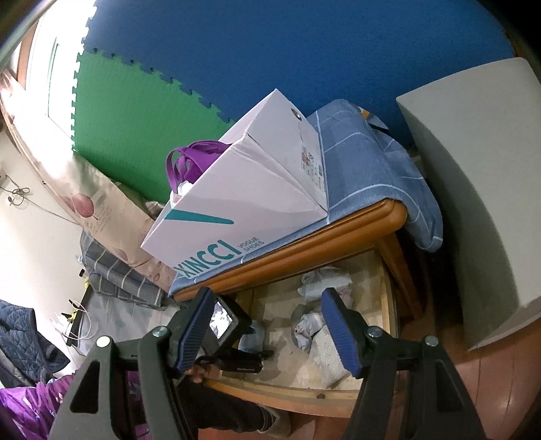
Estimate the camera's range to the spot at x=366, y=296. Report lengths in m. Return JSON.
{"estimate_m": 0.341}
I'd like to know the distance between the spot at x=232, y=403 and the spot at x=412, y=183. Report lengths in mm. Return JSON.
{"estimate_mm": 583}
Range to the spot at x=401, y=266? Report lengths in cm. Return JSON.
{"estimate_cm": 25.5}
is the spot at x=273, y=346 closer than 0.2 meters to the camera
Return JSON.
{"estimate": false}
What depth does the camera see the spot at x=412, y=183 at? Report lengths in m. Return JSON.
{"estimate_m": 0.273}
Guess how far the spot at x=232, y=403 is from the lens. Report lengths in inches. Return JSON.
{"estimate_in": 14.3}
